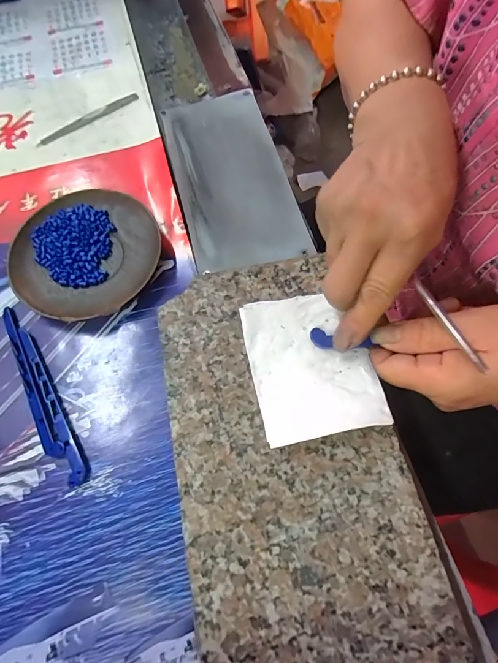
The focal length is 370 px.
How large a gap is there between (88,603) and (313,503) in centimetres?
14.1

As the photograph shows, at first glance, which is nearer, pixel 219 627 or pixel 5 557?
pixel 219 627

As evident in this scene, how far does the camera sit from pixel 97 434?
0.248 meters

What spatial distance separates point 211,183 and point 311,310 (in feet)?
0.501

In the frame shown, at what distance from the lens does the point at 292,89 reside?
124.9cm

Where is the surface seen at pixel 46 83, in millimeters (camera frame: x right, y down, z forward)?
(-211, -258, 383)

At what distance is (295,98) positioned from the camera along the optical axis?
1.242m

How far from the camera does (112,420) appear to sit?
251 millimetres

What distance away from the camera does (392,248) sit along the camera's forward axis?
199mm

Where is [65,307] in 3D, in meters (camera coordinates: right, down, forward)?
(-0.134, -0.017, 0.270)

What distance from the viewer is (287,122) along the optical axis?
1.258m

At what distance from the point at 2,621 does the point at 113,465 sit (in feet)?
0.321

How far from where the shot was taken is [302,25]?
1.026 metres

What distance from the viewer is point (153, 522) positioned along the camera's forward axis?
226mm

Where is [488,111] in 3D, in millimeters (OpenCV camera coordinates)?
(146, -134, 224)

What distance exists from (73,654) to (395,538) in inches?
7.40

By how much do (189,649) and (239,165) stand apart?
1.133 ft

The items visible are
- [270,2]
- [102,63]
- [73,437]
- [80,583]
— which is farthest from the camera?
[270,2]

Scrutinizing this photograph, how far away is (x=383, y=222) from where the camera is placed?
7.73 inches

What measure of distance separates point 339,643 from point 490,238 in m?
0.259

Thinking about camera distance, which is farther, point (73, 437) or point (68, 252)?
point (68, 252)

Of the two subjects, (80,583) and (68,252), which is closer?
(80,583)

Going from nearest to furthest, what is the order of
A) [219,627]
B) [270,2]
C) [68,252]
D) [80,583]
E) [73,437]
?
[219,627], [80,583], [73,437], [68,252], [270,2]
